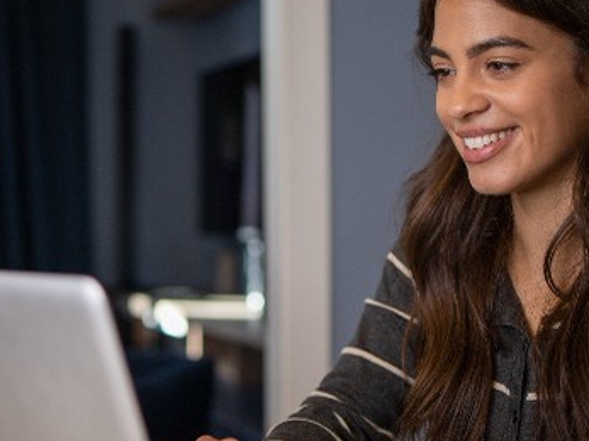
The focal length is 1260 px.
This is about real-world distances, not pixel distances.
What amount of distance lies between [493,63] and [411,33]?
1406mm

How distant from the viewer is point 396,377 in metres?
1.33

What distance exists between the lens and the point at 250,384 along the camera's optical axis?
3.76 meters

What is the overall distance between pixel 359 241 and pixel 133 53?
3.12 m

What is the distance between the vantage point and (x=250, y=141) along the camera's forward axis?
4.74m

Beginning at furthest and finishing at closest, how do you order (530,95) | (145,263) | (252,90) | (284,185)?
(145,263) > (252,90) > (284,185) > (530,95)

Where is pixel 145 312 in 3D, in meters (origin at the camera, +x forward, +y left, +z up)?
(4.86, 0.58, -0.36)

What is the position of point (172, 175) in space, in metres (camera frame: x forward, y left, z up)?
(5.80, 0.57, 0.21)

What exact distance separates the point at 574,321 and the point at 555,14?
0.30 metres

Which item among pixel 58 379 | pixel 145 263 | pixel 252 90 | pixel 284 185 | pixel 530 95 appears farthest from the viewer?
pixel 145 263

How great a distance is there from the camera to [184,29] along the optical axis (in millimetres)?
5796

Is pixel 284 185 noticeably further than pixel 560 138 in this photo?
Yes

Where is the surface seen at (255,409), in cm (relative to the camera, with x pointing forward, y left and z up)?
(383, 12, -58)

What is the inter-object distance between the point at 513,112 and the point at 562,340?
0.76ft

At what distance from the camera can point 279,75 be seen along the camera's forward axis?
267 cm

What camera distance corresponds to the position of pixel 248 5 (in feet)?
16.7

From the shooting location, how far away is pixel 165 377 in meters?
2.33

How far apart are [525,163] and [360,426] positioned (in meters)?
0.31

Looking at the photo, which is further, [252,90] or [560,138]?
[252,90]

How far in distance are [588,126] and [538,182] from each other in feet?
0.25

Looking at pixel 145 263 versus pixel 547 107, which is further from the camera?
pixel 145 263

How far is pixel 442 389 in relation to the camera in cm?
126

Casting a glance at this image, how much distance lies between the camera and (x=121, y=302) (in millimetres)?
5268
